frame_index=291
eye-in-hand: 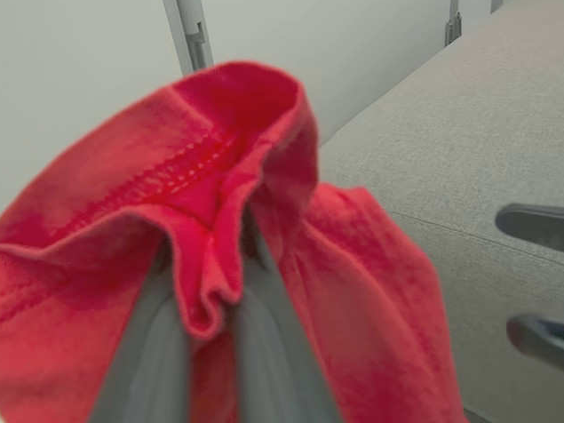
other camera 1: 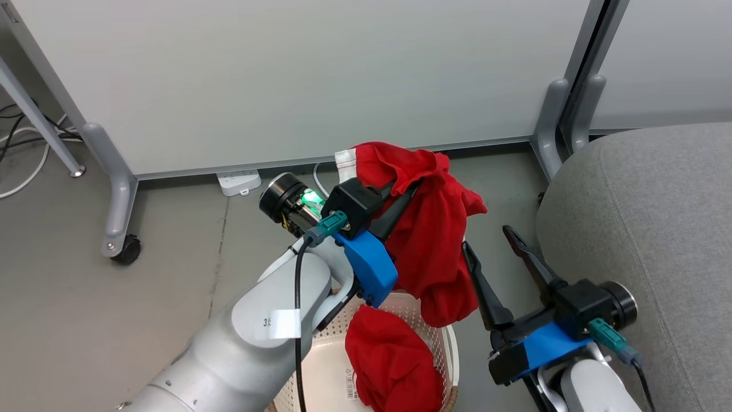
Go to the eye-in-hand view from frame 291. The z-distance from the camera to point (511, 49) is 0.733 m.
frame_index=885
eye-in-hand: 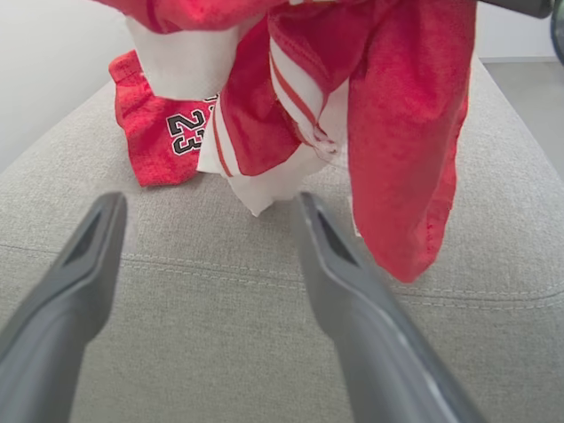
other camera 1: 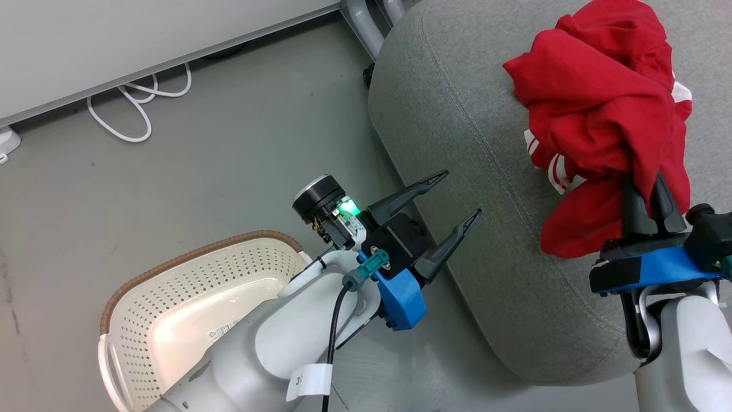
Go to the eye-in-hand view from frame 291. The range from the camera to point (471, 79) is 0.666 m.
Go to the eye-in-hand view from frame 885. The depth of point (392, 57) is 0.186 m.
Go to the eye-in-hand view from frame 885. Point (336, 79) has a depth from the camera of 0.192 m.
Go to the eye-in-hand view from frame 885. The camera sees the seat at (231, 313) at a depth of 0.305 m.
